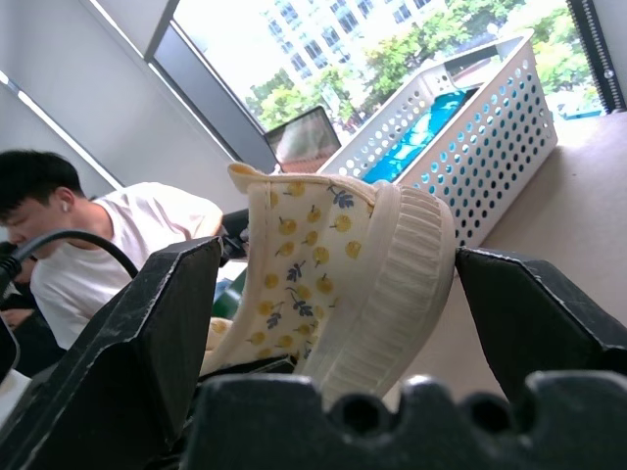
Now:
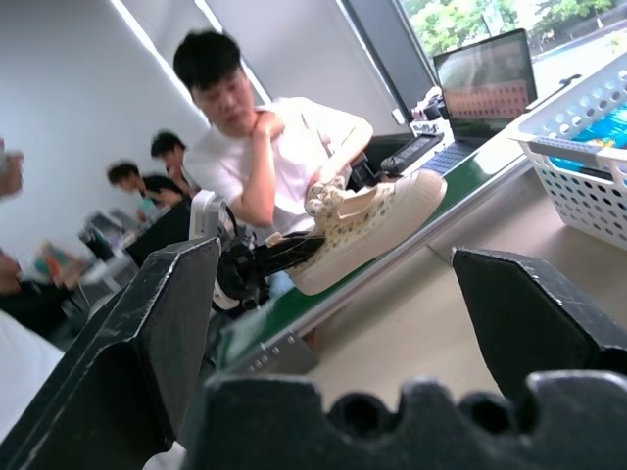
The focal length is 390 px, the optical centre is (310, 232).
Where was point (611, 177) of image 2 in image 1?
hidden
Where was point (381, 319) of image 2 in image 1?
hidden
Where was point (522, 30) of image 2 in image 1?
[320, 108]
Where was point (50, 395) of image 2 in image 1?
on the gripper
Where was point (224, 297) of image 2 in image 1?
hidden
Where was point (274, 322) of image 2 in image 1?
hidden
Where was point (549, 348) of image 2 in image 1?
on the gripper
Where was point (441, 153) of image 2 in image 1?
hidden
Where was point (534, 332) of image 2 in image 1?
on the gripper
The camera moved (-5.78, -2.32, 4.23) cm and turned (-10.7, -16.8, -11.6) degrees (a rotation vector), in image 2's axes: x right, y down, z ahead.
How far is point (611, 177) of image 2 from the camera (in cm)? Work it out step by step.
In image 1: hidden, so can't triangulate
Depth by eye ≈ 30.7 cm
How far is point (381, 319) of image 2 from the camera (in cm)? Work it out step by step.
In image 1: hidden, so can't triangulate
Depth by eye ≈ 48.0 cm
